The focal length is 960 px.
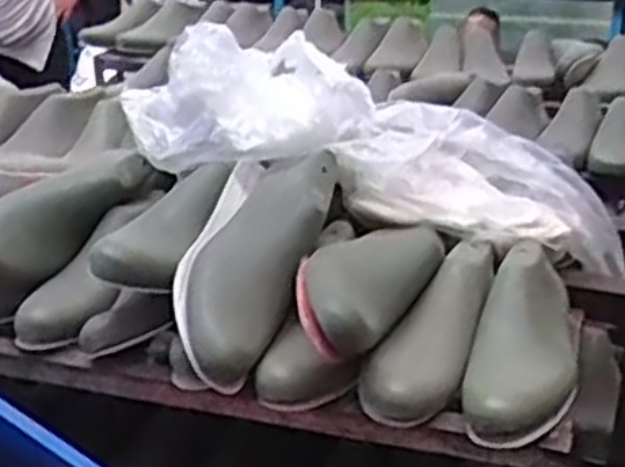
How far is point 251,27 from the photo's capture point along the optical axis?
2212 mm

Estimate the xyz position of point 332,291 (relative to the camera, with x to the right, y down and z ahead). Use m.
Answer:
(0.017, 0.048, 0.789)

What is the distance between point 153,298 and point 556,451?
0.381m

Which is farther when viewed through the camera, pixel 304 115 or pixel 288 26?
pixel 288 26

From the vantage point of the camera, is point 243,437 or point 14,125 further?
point 14,125

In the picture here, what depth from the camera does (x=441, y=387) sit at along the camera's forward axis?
0.837 m

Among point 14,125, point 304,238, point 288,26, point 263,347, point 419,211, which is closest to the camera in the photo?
point 263,347

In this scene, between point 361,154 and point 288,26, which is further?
point 288,26

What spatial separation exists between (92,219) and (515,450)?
525 millimetres

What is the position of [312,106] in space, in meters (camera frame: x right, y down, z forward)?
(0.000, -0.134, 1.011)

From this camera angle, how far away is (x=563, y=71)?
1940 millimetres

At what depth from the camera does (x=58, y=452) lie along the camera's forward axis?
2.946ft

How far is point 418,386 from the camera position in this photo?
82.4 cm

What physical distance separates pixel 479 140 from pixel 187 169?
339 mm

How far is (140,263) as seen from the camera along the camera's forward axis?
87.9cm

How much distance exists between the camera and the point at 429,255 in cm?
92.3

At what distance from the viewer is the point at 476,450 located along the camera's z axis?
2.641 feet

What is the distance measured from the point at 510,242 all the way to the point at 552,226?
0.056m

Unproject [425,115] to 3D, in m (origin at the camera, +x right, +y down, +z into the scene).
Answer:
(0.128, -0.134, 1.093)

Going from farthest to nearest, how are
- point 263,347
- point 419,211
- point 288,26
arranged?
point 288,26, point 419,211, point 263,347

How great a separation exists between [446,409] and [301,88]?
37.6cm

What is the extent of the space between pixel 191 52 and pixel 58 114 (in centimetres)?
47.0

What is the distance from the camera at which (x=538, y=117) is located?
1.685 meters
